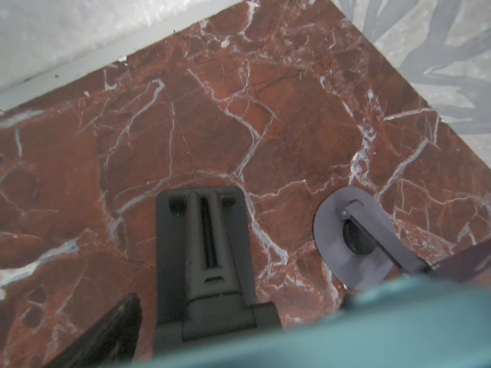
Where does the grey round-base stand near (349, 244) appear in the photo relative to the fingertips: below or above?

above

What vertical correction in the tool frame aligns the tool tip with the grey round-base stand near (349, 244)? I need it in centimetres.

down by 4 centimetres

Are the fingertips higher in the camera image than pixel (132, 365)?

yes

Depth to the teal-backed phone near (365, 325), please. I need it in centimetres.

~6 centimetres

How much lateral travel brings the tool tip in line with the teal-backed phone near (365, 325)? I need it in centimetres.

right by 4 centimetres

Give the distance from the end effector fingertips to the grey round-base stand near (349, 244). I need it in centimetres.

~14 centimetres

